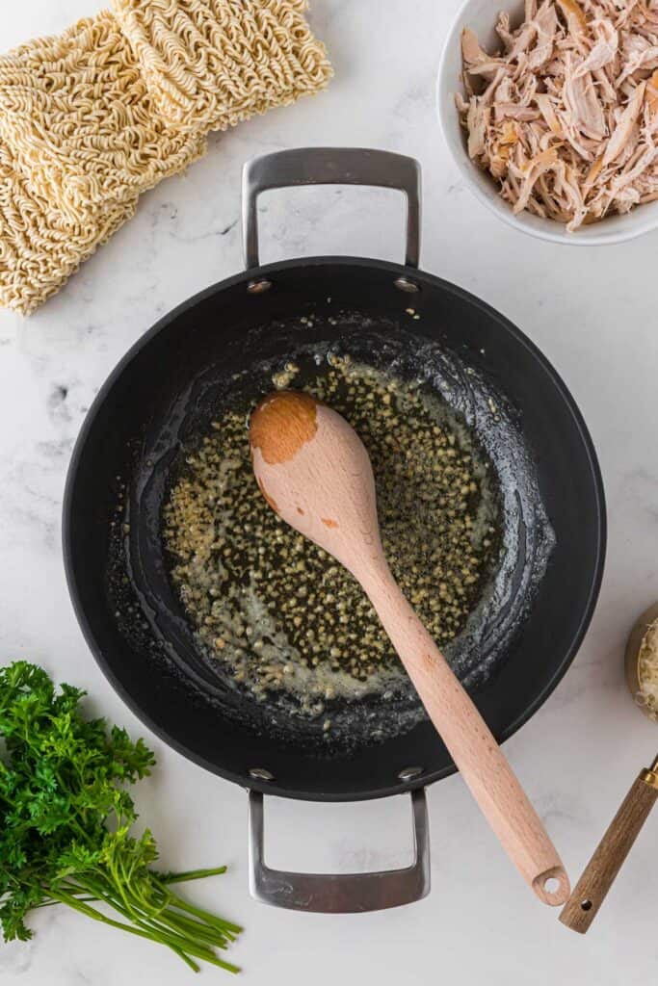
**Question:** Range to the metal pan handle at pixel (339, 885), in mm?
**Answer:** 740 millimetres.

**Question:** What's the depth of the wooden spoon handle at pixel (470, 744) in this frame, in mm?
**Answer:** 686 millimetres.

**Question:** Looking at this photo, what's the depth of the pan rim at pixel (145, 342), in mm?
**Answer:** 743 millimetres.

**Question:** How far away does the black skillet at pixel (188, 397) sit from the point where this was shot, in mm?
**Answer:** 831 millimetres.

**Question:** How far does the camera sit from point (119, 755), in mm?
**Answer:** 796 millimetres.

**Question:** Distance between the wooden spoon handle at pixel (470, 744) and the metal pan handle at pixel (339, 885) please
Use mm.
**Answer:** 118 millimetres.

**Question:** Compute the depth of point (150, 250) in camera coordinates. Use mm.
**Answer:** 808 millimetres.

